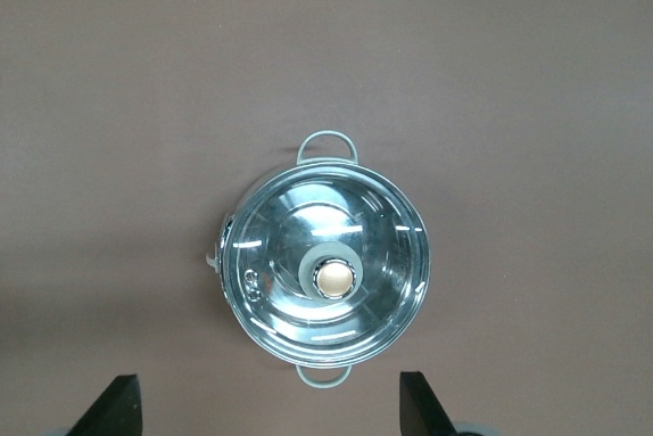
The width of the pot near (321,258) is 241 millimeters.
